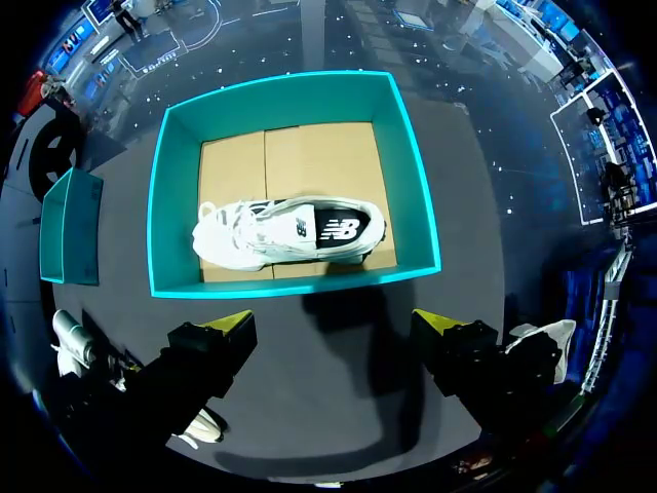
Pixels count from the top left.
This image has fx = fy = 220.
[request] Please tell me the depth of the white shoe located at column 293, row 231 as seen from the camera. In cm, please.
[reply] approximately 25.7 centimetres
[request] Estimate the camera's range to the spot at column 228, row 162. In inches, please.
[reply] approximately 14.4 inches
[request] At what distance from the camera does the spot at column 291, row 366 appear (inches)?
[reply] approximately 13.3 inches
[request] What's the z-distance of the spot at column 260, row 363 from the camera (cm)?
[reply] approximately 33.5 centimetres
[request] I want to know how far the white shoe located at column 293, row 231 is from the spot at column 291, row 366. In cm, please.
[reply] approximately 25.4 centimetres
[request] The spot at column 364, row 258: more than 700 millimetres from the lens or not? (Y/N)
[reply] N
